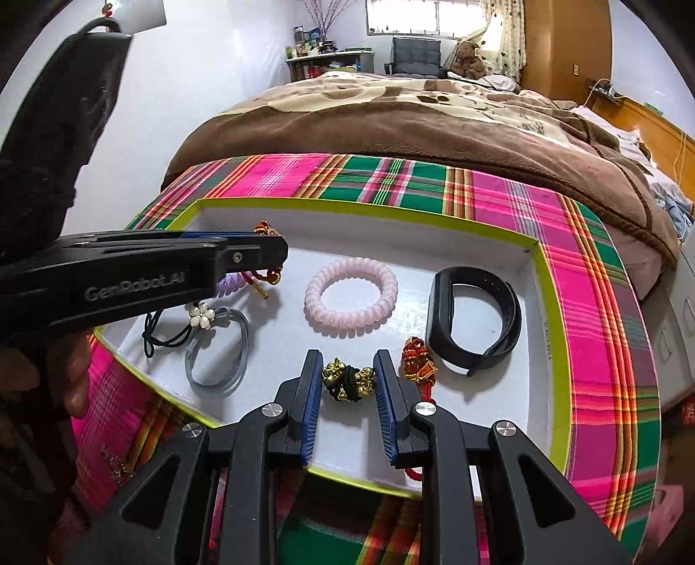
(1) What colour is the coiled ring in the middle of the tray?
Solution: Pale pink
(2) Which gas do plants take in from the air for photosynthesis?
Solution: Carbon dioxide
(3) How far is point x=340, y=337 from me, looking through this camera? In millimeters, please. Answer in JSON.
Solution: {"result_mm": 146}
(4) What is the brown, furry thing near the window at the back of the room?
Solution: It looks like a teddy bear.
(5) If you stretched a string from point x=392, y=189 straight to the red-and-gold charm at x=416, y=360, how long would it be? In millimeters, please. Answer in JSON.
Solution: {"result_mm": 178}
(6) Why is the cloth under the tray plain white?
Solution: The cloth isn't plain white; it has a colourful plaid pattern with pink and green.
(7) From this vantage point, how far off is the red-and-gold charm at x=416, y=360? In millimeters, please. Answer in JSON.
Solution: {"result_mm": 124}
